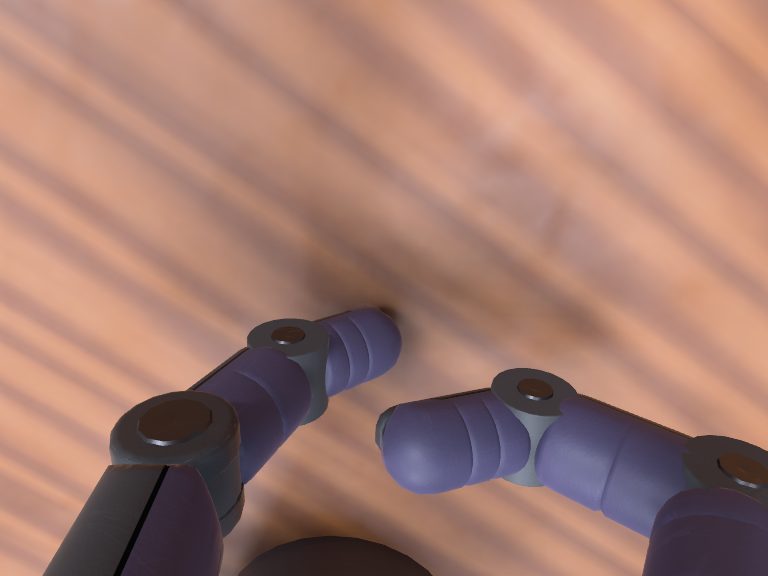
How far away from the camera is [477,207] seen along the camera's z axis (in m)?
0.130

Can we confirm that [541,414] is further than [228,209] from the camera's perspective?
No

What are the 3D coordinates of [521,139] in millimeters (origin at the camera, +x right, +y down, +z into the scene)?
(31, -34, 124)

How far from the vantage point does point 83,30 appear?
0.119 m

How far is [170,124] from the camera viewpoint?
0.126 m

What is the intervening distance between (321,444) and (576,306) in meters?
0.079

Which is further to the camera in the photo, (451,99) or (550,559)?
(550,559)

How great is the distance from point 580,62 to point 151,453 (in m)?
0.112

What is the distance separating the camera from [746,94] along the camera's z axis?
119 mm

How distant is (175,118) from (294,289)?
4.8 centimetres

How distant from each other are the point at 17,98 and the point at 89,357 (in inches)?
2.61

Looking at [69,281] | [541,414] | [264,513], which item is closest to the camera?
[541,414]

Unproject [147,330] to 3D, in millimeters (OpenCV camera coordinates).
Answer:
(-62, 11, 145)

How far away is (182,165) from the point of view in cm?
12.9

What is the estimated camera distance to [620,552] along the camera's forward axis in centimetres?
16.6

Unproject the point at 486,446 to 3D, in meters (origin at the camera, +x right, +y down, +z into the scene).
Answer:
(0.018, 0.027, 0.094)

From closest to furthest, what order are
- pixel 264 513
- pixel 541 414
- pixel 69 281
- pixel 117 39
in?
pixel 541 414 < pixel 117 39 < pixel 69 281 < pixel 264 513

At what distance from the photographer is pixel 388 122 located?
124 millimetres

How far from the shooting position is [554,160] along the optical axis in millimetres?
125

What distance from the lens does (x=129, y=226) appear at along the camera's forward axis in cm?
13.5

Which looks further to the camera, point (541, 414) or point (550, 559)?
point (550, 559)

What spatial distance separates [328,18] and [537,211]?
0.063 meters

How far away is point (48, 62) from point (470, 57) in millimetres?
93
